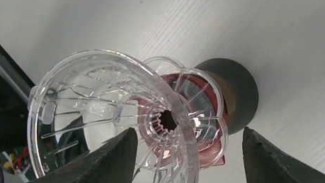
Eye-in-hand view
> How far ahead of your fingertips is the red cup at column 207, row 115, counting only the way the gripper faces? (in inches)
1.4
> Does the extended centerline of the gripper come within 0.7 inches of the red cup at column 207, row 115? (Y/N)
N
